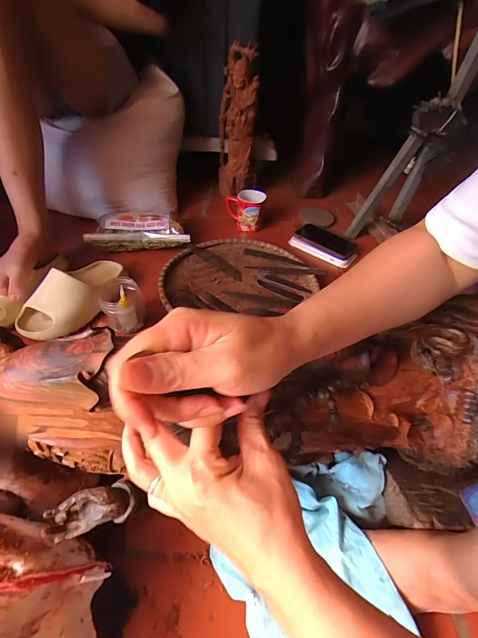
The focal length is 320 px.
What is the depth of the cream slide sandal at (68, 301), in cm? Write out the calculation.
Opposite edges: (103, 260), (42, 341)
Real size ≈ 19.7 cm
Apparent size = sqrt((103 - 42)^2 + (341 - 260)^2) = 101 px
Distance from the camera = focal length * real size / apparent size = 320 * 19.7 / 101 = 62.4 cm
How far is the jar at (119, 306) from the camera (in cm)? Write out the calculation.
Opposite edges: (111, 280), (137, 332)
Real size ≈ 10.9 cm
Apparent size = sqrt((137 - 111)^2 + (332 - 280)^2) = 58 px
Distance from the camera = focal length * real size / apparent size = 320 * 10.9 / 58 = 60.1 cm
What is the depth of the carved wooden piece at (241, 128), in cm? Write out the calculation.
Opposite edges: (245, 44), (229, 195)
Real size ≈ 43.4 cm
Apparent size = sqrt((245 - 229)^2 + (195 - 44)^2) = 152 px
Distance from the camera = focal length * real size / apparent size = 320 * 43.4 / 152 = 91.4 cm
